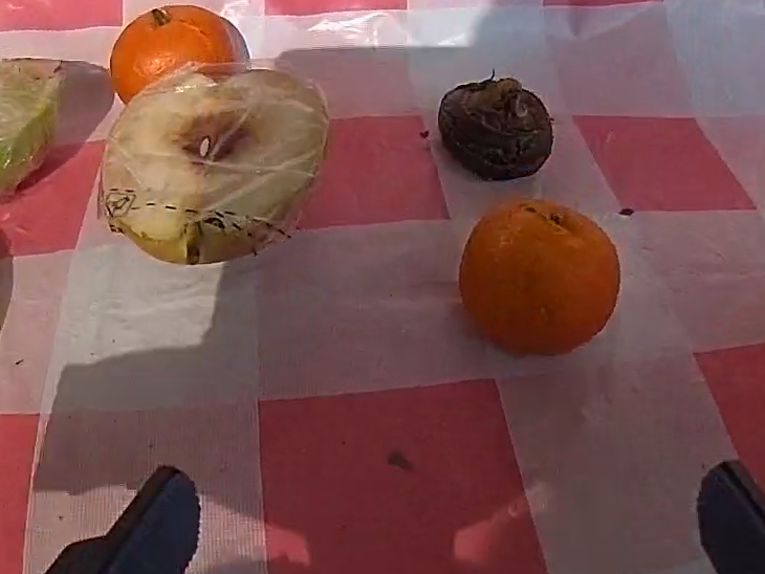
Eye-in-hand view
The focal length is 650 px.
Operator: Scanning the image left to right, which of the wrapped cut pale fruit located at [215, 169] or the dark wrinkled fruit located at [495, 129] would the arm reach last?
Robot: the dark wrinkled fruit
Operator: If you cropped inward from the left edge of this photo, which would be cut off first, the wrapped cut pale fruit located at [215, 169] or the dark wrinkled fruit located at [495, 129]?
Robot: the wrapped cut pale fruit
